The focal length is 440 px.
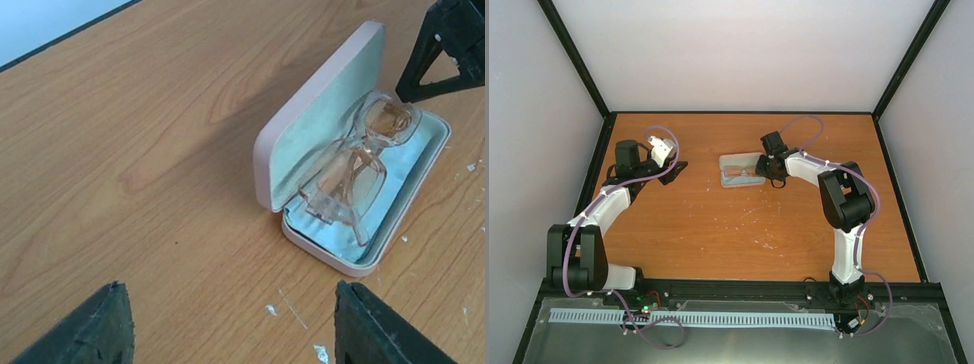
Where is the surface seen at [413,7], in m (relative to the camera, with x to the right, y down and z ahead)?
(0.192, -0.197, 0.490)

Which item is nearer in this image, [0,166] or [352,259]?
[352,259]

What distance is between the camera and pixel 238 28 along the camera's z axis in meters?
0.463

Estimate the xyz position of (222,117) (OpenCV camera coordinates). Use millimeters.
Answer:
(-17, -57, 381)

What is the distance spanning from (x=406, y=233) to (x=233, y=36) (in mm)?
265

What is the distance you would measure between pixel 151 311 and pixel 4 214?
136 millimetres

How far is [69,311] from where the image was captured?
277 mm

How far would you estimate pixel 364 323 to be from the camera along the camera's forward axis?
0.257 ft

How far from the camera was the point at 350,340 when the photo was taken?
8.9 centimetres

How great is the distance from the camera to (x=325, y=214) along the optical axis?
0.306 meters

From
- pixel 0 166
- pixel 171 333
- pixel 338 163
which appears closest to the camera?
pixel 171 333

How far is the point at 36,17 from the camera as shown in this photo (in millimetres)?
448

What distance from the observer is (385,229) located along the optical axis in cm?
30.7

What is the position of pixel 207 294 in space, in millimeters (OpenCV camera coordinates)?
(-22, 71, 286)

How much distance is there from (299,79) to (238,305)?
22.3cm

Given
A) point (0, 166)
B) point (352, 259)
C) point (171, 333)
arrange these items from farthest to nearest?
1. point (0, 166)
2. point (352, 259)
3. point (171, 333)

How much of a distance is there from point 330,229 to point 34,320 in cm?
19.8

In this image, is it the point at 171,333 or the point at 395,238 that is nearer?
the point at 171,333

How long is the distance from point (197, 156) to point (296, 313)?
144 mm

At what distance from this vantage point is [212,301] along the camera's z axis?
11.15 inches

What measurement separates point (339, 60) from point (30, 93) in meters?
0.280

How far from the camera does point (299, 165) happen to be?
29.8 centimetres

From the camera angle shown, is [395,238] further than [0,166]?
No
